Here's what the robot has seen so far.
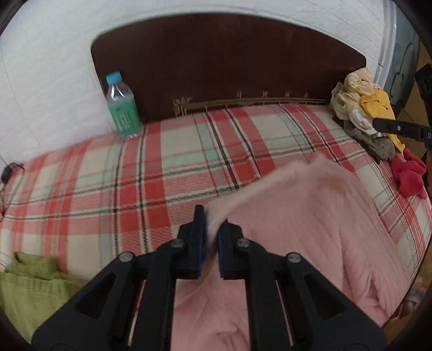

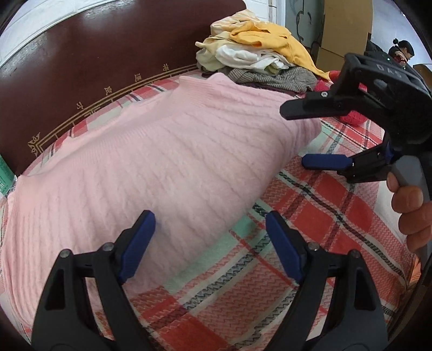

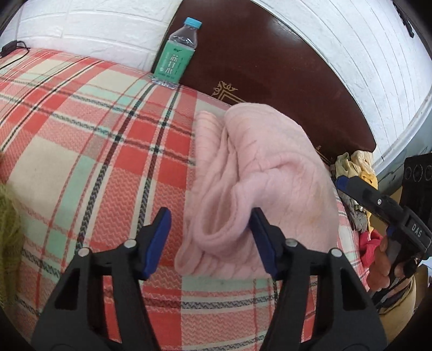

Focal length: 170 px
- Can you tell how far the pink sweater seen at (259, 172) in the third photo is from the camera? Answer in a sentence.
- The distance from the camera to the pink sweater seen at (259, 172) in the third photo is 5.3 inches.
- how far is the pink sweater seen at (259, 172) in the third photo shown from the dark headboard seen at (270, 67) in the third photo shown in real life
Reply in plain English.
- Straight-line distance, the dark headboard seen at (270, 67) in the third photo shown to the pink sweater seen at (259, 172) in the third photo shown: 11.5 inches.
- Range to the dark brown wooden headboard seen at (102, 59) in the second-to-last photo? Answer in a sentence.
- The camera sees the dark brown wooden headboard seen at (102, 59) in the second-to-last photo at a depth of 8.9 inches.
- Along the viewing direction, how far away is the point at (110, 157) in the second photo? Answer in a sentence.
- Relative to the camera, the point at (110, 157) in the second photo sits at a depth of 5.8 inches.
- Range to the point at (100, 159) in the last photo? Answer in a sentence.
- The depth of the point at (100, 159) in the last photo is 5.7 inches.
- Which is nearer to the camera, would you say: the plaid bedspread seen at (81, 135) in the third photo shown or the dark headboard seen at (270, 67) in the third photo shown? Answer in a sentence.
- For the plaid bedspread seen at (81, 135) in the third photo shown versus the dark headboard seen at (270, 67) in the third photo shown, closer to the camera is the plaid bedspread.
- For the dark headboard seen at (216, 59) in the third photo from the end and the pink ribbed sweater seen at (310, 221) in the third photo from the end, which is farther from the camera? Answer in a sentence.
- Of the dark headboard seen at (216, 59) in the third photo from the end and the pink ribbed sweater seen at (310, 221) in the third photo from the end, the one sitting further away is the dark headboard.
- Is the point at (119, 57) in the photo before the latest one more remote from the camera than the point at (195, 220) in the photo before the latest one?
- Yes.
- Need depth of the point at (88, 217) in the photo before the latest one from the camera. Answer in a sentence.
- The z-distance from the camera to the point at (88, 217) in the photo before the latest one is 4.1 inches.
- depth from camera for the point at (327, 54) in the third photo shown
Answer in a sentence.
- The point at (327, 54) in the third photo shown appears at a camera distance of 10.2 inches.
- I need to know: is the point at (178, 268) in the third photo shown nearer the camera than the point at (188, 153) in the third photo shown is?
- Yes.
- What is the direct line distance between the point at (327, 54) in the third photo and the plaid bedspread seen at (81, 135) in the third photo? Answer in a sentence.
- In the real scene, the point at (327, 54) in the third photo and the plaid bedspread seen at (81, 135) in the third photo are separated by 20.2 inches, point to point.
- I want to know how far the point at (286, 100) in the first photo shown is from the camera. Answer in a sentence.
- The z-distance from the camera to the point at (286, 100) in the first photo shown is 14.9 inches.
